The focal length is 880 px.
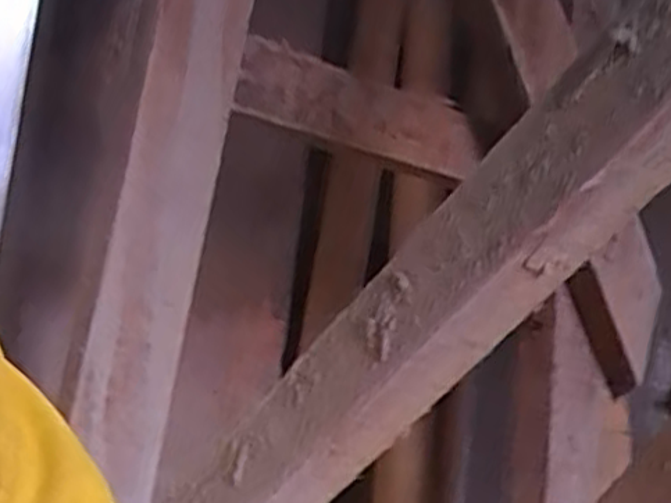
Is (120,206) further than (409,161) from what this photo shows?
No

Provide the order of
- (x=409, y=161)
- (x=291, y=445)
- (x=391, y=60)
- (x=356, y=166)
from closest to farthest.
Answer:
(x=291, y=445), (x=409, y=161), (x=356, y=166), (x=391, y=60)

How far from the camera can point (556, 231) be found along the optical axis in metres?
0.357

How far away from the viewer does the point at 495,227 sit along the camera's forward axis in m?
0.368

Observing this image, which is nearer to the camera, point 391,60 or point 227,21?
point 227,21

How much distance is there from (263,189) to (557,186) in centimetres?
83.8

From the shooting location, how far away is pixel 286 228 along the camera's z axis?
117.3 centimetres

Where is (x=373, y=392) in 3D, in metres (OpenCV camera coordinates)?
(0.017, 0.064, 0.401)

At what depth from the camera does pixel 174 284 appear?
0.523 metres

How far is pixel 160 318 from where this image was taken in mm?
520

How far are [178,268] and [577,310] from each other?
0.313m

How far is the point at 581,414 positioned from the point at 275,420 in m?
0.326

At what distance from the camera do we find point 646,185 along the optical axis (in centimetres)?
36.7

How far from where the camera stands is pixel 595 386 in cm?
69.3

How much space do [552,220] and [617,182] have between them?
0.034 metres

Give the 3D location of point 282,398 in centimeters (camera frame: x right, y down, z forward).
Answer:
(-2.7, 7.5, 45.4)

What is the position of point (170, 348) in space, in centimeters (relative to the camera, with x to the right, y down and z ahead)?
(-9.8, 5.7, 52.3)

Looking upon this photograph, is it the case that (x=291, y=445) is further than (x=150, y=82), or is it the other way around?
(x=150, y=82)

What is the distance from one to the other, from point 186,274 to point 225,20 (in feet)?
0.530

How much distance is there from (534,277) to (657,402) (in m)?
0.986

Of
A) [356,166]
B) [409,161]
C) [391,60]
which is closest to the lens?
[409,161]

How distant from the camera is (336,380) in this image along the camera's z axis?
16.51 inches

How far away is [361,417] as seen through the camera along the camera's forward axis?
1.356 ft
